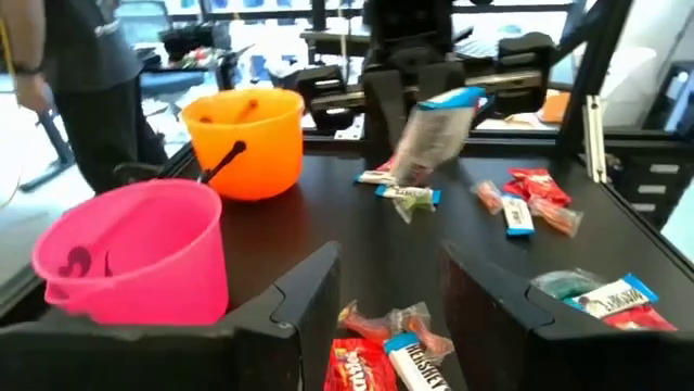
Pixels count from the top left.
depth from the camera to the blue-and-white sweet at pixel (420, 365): 30.1 centimeters
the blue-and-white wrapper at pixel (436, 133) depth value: 16.4 centimeters
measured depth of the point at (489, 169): 60.5 centimeters
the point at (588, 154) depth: 59.0 centimeters
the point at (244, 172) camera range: 48.6 centimeters
